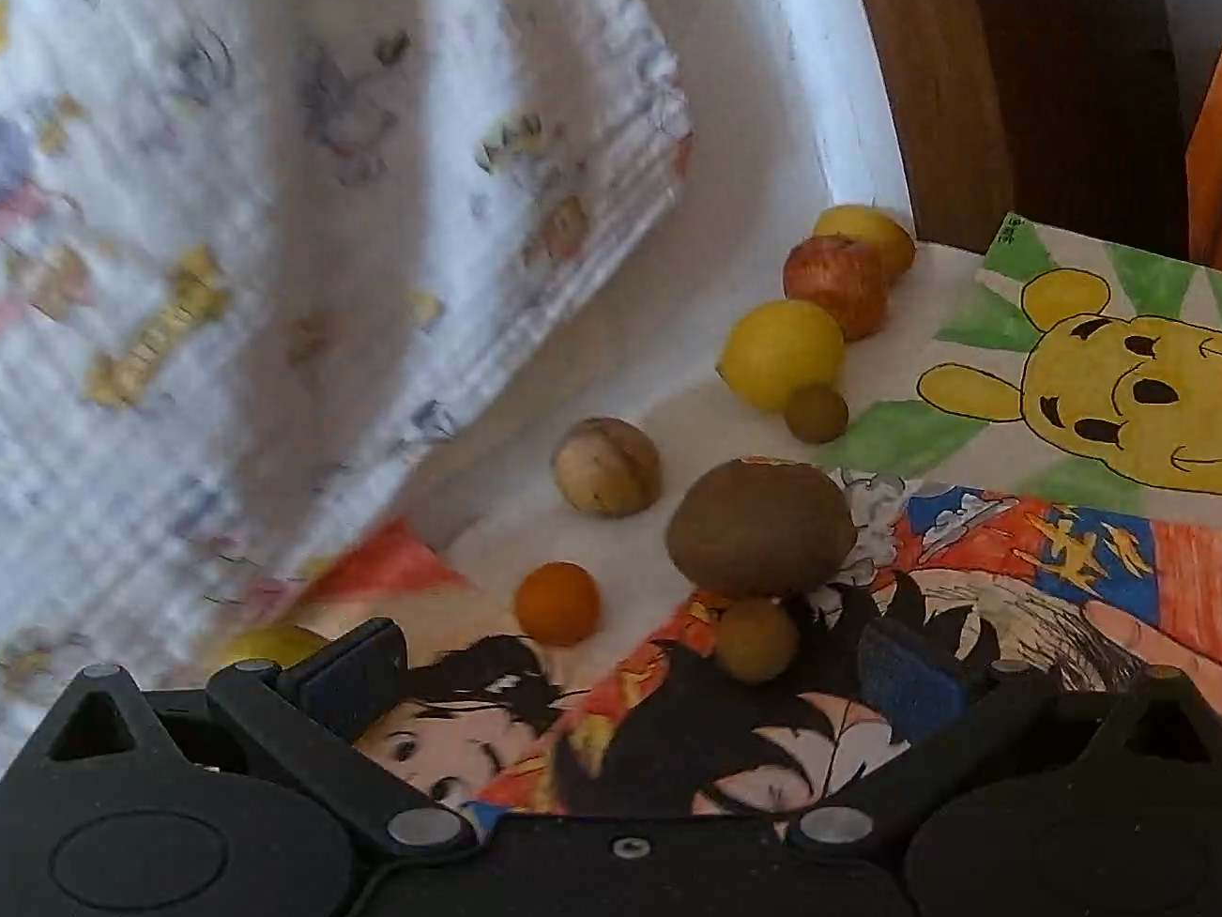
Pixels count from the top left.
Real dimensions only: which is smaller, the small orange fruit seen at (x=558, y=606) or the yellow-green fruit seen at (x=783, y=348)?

The small orange fruit.

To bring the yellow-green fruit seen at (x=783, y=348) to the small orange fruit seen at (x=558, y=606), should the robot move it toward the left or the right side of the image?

Left.

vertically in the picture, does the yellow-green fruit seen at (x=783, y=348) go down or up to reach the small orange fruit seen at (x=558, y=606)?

Down.

